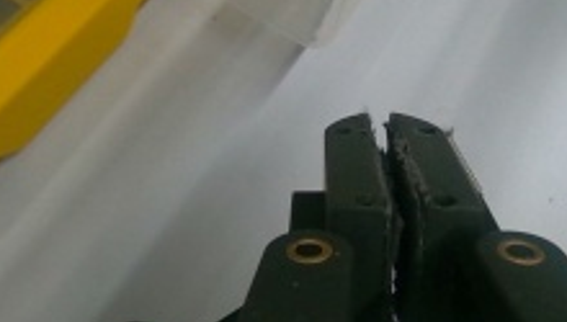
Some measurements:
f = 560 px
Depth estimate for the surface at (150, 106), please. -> Close to 18 centimeters.
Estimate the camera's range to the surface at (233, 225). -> About 17 centimeters from the camera.
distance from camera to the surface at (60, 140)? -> Close to 17 centimeters.
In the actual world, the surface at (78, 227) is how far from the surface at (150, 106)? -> I get 4 centimeters.
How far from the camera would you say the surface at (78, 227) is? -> That's 16 centimeters.
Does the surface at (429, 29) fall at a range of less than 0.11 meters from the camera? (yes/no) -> No
